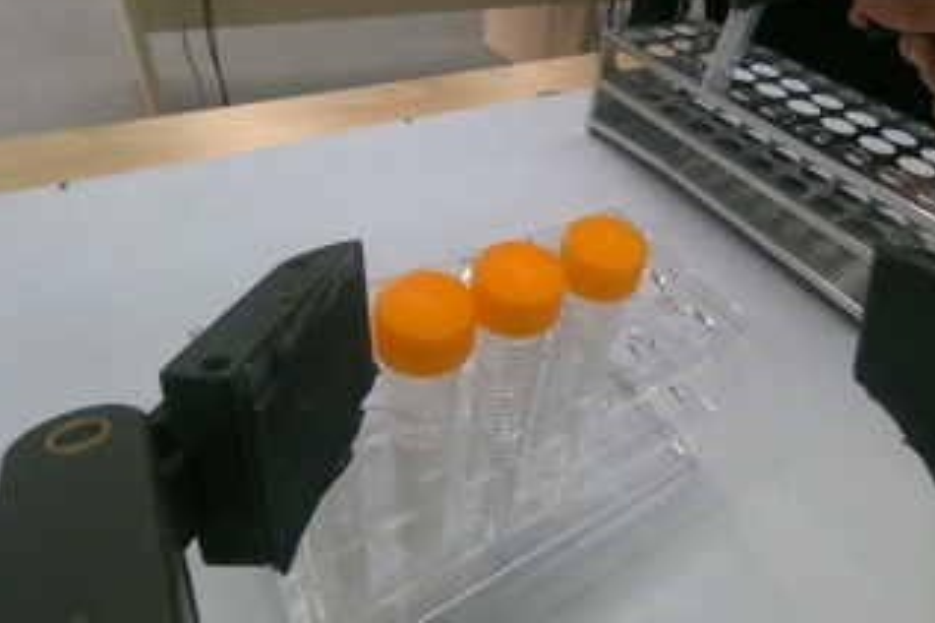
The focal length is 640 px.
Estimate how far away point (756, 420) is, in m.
0.27
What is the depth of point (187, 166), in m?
0.36
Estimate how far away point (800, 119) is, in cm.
34.3
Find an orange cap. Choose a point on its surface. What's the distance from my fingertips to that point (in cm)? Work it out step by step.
Where the fingertips would meet: pixel (605, 280), depth ≈ 11.2 cm
Orange cap: pixel (426, 305), depth ≈ 12.8 cm
Forward = object depth - fingertip depth = 12.8 - 11.2 = 1.6 cm
Right of the fingertips ≈ -3.4 cm
Down from the fingertips ≈ 0.5 cm
Distance = √(forward² + right² + down²) = √(1.6² + (-3.4)² + 0.5²) = 3.8 cm
